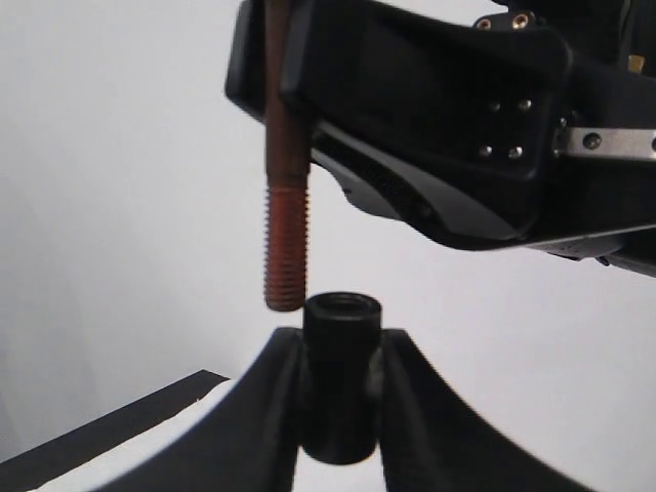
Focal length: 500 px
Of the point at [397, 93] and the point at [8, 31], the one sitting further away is the point at [8, 31].
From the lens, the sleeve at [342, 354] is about 4.0 inches away.
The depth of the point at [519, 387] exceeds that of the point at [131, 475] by 24.2 inches.
